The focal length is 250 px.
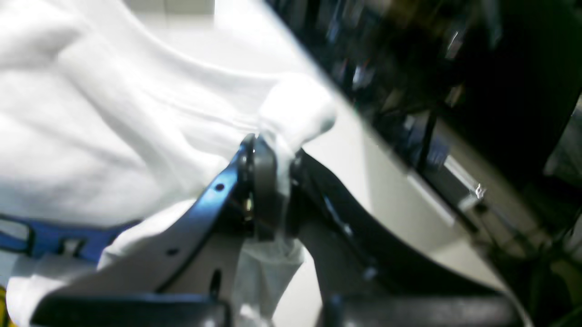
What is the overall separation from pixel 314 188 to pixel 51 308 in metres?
0.064

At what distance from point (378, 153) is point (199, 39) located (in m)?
0.408

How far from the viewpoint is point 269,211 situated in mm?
94

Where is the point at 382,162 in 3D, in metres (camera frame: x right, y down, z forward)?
(0.153, -0.003, 0.420)

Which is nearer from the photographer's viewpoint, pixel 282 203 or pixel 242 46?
pixel 282 203

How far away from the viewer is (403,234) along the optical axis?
1.117 ft

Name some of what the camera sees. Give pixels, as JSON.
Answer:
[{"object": "t-shirt", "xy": [113, 113]}]

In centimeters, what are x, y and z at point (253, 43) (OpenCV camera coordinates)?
(-8.3, -26.2, 54.1)

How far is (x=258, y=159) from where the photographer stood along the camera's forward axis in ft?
0.308

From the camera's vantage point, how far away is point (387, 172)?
16.03 inches

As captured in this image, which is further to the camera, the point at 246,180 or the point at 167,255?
the point at 246,180

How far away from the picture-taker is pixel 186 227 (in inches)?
2.55

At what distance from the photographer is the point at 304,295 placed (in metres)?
0.258

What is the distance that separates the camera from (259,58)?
20.13 inches

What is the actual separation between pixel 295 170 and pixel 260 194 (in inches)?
0.62

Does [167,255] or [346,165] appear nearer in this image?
[167,255]

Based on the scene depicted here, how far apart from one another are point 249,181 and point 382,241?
0.168ft

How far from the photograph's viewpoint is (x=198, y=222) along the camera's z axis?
66mm
